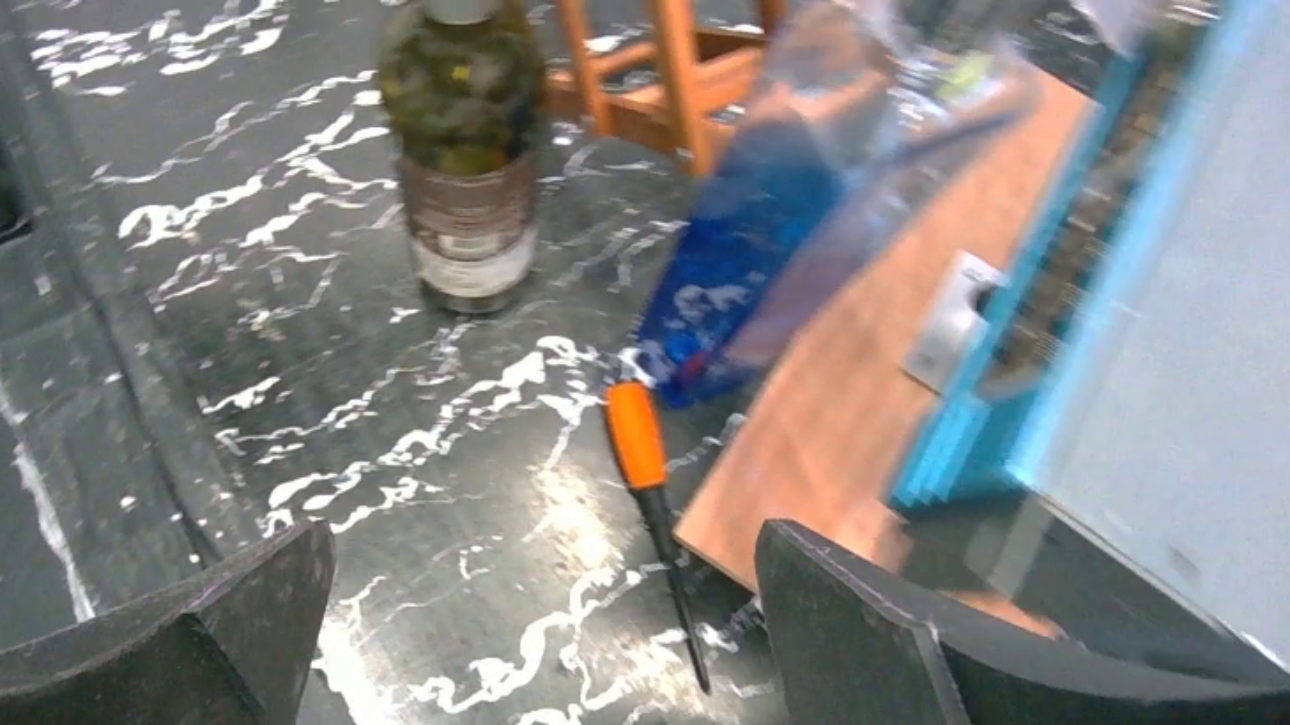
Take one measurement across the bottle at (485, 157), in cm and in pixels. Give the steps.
Actual size ≈ 5.9 cm
Edges: (399, 157), (535, 157)
Apparent size = 535 - 399 = 136 px
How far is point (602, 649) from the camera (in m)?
0.442
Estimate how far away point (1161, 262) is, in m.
0.146
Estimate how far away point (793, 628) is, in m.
0.126
